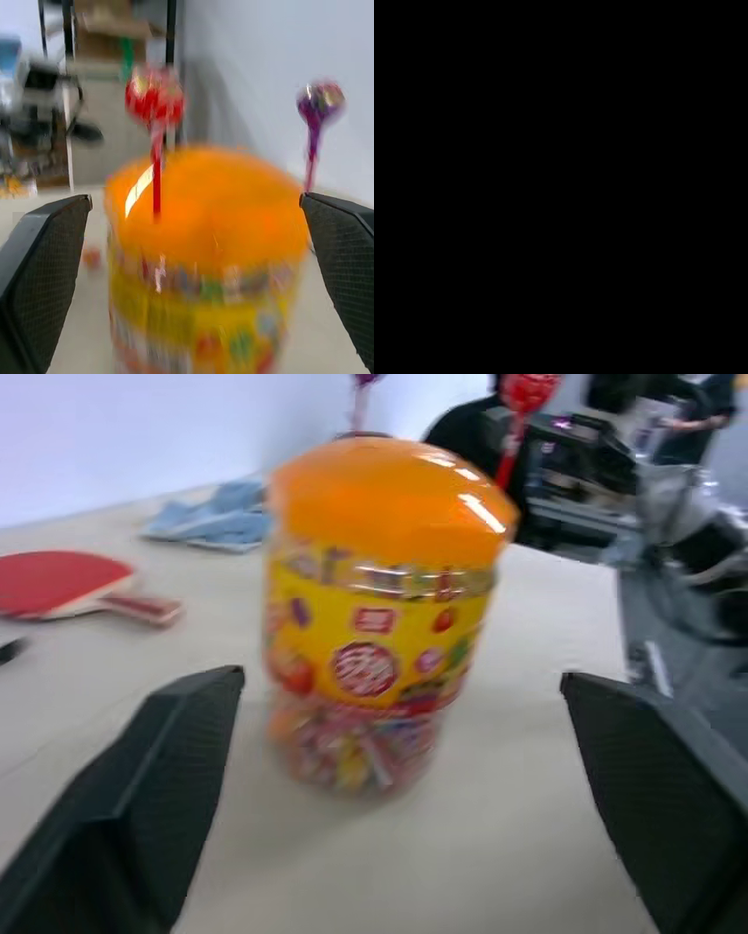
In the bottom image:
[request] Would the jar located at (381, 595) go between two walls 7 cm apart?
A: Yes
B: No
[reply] B: No
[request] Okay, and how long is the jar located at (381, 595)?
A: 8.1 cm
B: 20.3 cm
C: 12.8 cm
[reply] B: 20.3 cm
